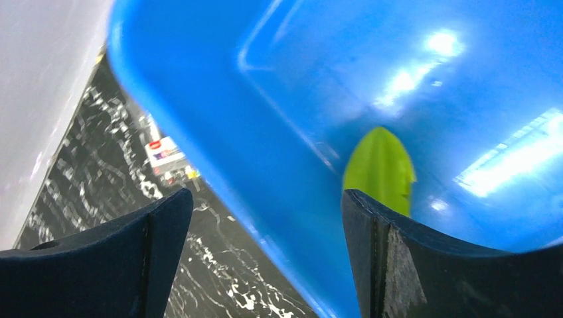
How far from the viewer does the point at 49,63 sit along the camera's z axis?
1.245 feet

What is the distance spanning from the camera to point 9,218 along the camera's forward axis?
0.556 meters

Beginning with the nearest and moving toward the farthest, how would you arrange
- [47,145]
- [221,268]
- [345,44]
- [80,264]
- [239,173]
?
[80,264]
[239,173]
[345,44]
[221,268]
[47,145]

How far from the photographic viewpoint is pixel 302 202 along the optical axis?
23.3cm

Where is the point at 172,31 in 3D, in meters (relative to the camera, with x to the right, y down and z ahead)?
(-0.090, -0.107, 0.235)

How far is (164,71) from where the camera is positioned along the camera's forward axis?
0.232 meters

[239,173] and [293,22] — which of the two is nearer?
[239,173]

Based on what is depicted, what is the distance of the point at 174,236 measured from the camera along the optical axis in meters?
0.125

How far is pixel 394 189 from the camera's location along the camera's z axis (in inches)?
8.85

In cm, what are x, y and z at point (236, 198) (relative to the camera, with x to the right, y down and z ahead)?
(-3.1, 2.5, 19.7)

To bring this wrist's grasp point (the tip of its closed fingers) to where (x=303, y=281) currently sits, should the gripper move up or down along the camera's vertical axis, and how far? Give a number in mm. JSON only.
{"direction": "down", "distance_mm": 61}

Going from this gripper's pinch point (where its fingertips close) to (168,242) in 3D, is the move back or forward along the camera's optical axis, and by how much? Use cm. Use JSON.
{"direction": "back", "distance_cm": 3.1}

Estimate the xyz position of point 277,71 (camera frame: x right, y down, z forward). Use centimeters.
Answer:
(-0.5, -9.2, 29.4)

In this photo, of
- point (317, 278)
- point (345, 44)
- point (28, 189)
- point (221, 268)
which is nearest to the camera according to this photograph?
point (317, 278)

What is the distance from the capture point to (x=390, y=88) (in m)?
0.255

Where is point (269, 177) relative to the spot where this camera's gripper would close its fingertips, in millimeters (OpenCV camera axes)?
(-1, -4, 80)

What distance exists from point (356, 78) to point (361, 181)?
0.320 feet

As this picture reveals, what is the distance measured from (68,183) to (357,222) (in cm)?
53.3

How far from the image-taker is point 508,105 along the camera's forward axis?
0.222m

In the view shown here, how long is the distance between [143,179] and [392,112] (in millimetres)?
337

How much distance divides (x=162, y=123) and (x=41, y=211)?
1.635ft

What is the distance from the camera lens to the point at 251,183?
212 mm

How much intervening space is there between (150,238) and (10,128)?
0.476 metres

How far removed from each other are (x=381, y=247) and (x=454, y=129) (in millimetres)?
193

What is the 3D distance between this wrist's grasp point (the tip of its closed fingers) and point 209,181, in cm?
7.0

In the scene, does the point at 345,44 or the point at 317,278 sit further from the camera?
the point at 345,44

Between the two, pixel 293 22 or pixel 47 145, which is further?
pixel 47 145
